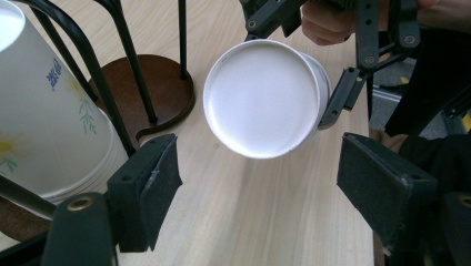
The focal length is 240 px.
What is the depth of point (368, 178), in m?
0.081
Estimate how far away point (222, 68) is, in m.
0.113
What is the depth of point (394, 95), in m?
1.222
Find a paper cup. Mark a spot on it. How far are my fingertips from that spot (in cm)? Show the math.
Where the fingertips would meet: pixel (256, 149), depth ≈ 11.4 cm
Paper cup: pixel (267, 85), depth ≈ 10.8 cm
Forward = object depth - fingertip depth = 10.8 - 11.4 = -0.6 cm
Right of the fingertips ≈ 0.4 cm
Down from the fingertips ≈ -2.9 cm
Total distance = sqrt(forward^2 + right^2 + down^2) = sqrt((-0.6)^2 + 0.4^2 + (-2.9)^2) = 3.0 cm
